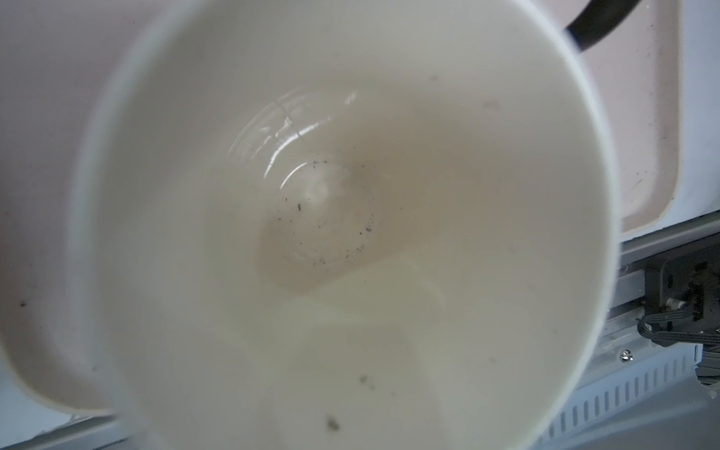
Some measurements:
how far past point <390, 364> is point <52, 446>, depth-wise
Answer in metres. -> About 0.043 m
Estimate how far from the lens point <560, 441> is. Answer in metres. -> About 0.205 m
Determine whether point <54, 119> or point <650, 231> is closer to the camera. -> Point <54, 119>
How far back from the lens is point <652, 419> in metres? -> About 0.230 m
